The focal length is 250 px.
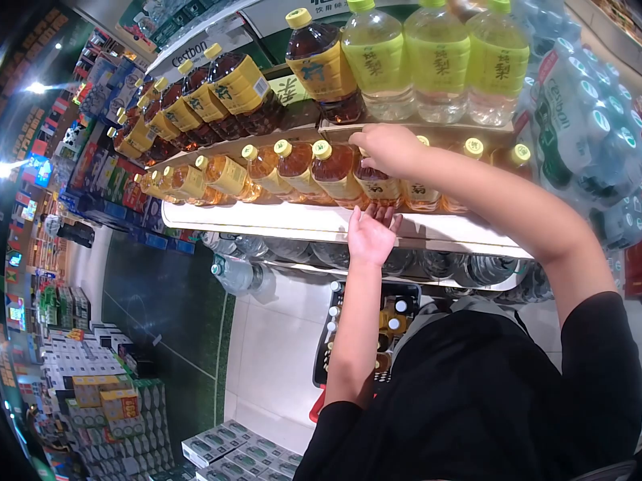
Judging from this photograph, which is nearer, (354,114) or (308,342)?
(354,114)

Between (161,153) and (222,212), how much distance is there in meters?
0.289

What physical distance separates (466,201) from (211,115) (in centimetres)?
47.4

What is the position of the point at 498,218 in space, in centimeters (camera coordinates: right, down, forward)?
(19.7, -2.6, 22.2)

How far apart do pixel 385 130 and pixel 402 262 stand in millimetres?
573

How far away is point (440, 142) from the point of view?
0.373 metres

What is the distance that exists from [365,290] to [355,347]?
10.2 centimetres

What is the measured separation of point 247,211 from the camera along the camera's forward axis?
2.358ft

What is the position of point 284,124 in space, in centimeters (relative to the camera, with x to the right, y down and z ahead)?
(-7.5, -23.1, 45.1)

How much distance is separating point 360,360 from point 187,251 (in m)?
2.054

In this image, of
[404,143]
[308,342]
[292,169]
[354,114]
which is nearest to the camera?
[404,143]

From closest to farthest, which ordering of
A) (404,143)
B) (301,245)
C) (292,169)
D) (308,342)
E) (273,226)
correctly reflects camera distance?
(404,143) < (292,169) < (273,226) < (301,245) < (308,342)

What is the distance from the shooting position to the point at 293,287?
1690 mm

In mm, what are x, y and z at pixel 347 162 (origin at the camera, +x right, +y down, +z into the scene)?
(46, -140, 426)

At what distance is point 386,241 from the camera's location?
445 mm

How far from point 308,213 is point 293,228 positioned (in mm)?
56

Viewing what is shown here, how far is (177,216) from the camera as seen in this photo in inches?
34.69

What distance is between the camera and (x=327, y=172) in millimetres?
431

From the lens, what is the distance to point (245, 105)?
1.249 feet

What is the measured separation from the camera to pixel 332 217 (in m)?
0.604

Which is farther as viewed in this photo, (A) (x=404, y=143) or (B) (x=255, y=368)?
(B) (x=255, y=368)

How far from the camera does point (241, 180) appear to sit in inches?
24.72

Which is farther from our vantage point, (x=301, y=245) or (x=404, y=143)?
(x=301, y=245)
